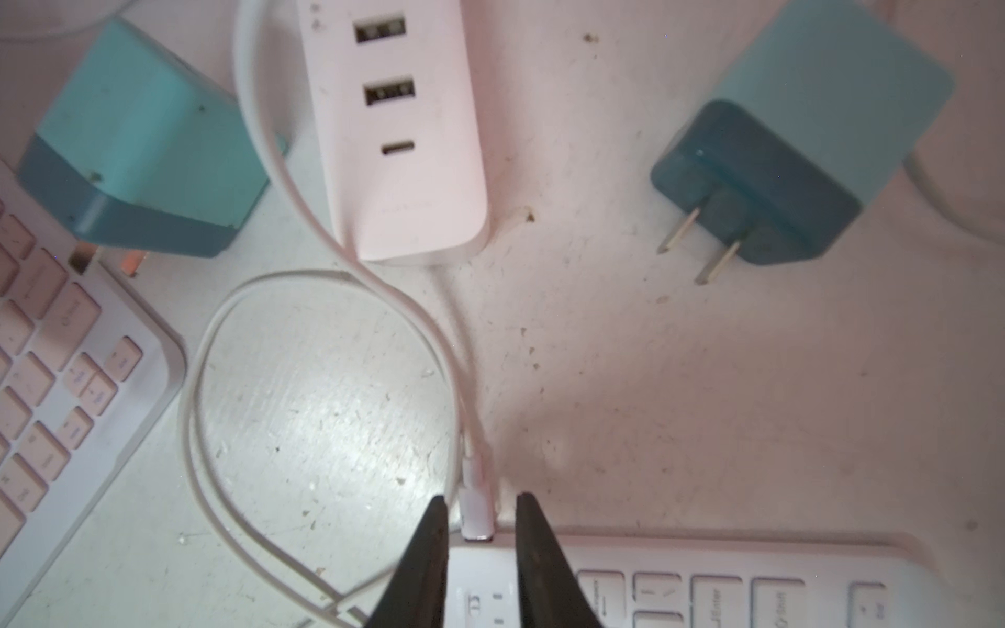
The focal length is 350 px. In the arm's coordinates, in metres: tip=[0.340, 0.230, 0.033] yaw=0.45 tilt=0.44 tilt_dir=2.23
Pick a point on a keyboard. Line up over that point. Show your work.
Keyboard: pixel (92, 365)
Where the gripper would land: (494, 473)
Offset right in the image ≈ -0.149 m
Offset up in the image ≈ 0.031 m
Image right, in the arm's axes = (cos(yaw), sin(yaw)) = (cos(0.45), sin(0.45)) = (0.900, 0.435)
Image up, in the arm's axes = (-sin(yaw), cos(yaw)) = (-0.435, 0.900)
Move = offset right × image right + offset up × image up = -0.149 × (0.900, 0.435) + 0.031 × (-0.435, 0.900) = (-0.148, -0.037) m
New position = tip + move = (0.340, 0.230) + (-0.148, -0.037) = (0.192, 0.193) m
Distance to move = √((-0.148)² + (-0.037)²) = 0.153 m
Lined up to begin with (within 0.02 m)? 0.153 ≥ 0.02, so no
